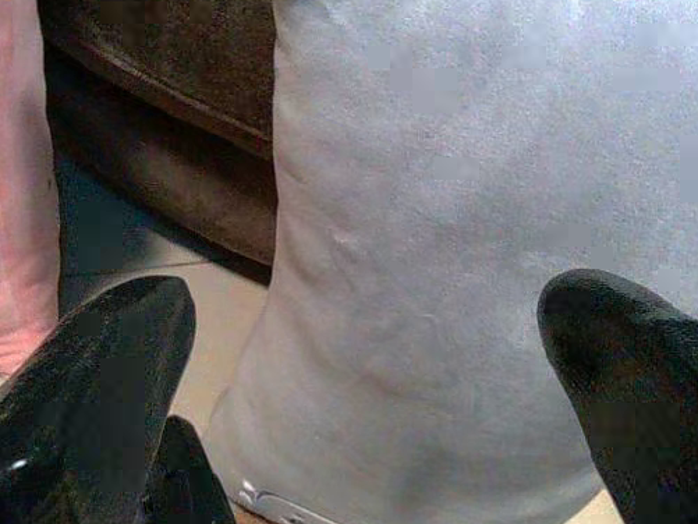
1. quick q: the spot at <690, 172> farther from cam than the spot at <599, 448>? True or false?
True
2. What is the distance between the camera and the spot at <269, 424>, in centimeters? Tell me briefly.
29.4 centimeters.
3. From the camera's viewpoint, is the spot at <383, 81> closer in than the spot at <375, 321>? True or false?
True
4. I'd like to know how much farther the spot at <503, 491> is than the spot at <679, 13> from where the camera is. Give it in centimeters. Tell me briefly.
Depth difference is 10.0 centimeters.
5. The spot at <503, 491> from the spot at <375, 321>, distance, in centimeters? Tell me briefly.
roughly 10.9 centimeters
